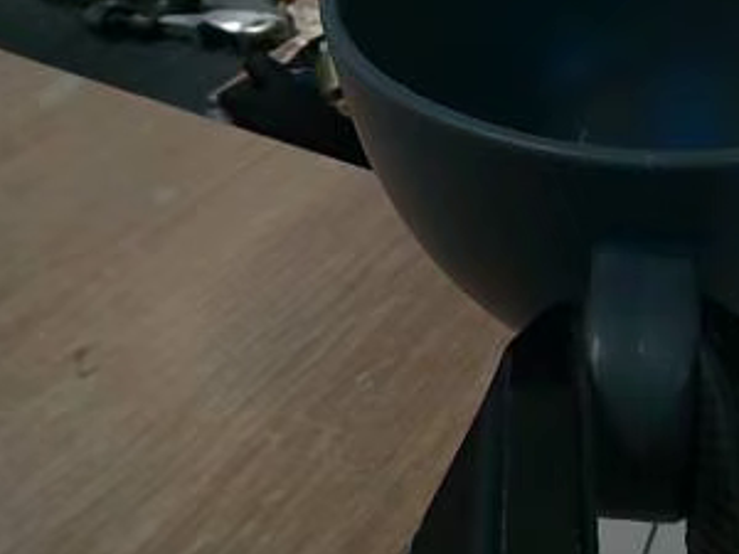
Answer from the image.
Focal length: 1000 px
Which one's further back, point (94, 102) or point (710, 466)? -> Point (94, 102), I'd say.
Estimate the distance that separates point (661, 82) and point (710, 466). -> About 108 mm apart.
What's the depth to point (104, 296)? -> It's about 348 mm away.
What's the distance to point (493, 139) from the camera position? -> It's 97 mm away.
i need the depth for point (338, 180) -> Close to 371 mm.
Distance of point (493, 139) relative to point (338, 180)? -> They're about 276 mm apart.
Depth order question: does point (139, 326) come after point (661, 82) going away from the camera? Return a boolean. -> true
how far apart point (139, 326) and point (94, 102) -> Estimated: 162 mm.
